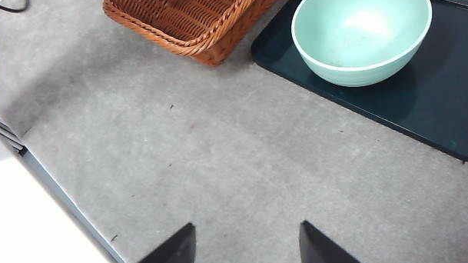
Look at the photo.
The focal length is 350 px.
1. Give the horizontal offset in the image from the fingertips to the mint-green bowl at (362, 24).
Approximately 122 millimetres right.
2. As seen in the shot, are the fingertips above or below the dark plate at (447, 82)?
In the shot, the fingertips are below the dark plate at (447, 82).
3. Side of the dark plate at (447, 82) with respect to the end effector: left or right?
My answer: right.
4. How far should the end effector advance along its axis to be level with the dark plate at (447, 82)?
Close to 218 millimetres.
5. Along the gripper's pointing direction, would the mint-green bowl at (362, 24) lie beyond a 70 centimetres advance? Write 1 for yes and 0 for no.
0
